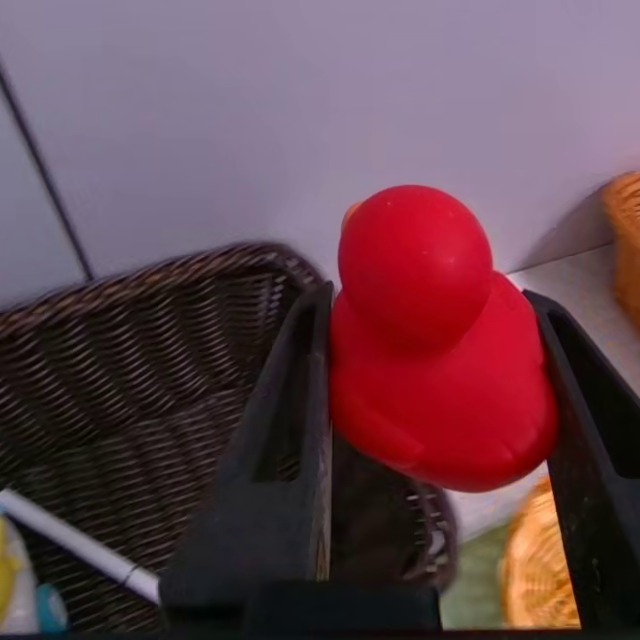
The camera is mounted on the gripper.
Input: will need to grip the red rubber duck, how wide is it
No need to be exact.
Output: Roughly 42 mm.
Input: Does the red rubber duck or the slim white pen sit farther from the camera?
Output: The slim white pen.
